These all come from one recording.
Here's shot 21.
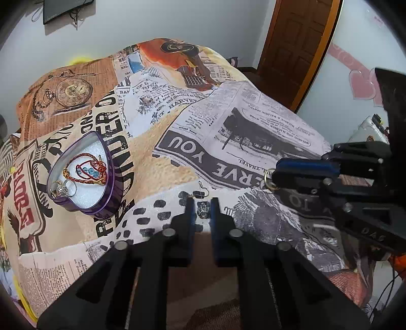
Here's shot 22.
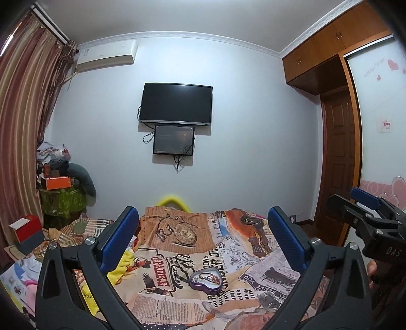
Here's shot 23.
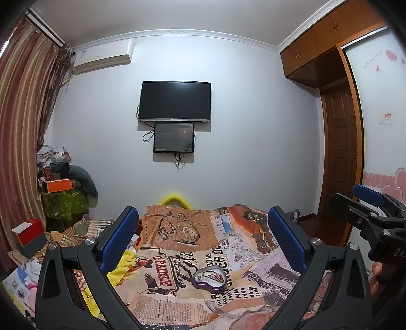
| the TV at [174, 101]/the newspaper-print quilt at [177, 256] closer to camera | the newspaper-print quilt |
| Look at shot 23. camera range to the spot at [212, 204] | 1663mm |
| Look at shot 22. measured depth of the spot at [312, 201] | 1937mm |
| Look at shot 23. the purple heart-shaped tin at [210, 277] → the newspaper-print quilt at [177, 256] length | 190mm |
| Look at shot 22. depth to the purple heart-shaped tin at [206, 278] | 381mm |
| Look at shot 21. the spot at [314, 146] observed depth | 218mm |
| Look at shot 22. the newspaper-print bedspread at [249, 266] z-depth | 425mm |
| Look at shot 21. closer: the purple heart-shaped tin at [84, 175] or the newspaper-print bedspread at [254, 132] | the purple heart-shaped tin |
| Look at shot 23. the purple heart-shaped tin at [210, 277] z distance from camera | 369mm |
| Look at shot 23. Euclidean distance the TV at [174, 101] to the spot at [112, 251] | 1564mm |
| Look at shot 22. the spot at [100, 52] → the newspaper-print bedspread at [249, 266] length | 2362mm |
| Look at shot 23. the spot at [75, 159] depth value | 1383mm |
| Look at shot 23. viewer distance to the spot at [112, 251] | 73mm |
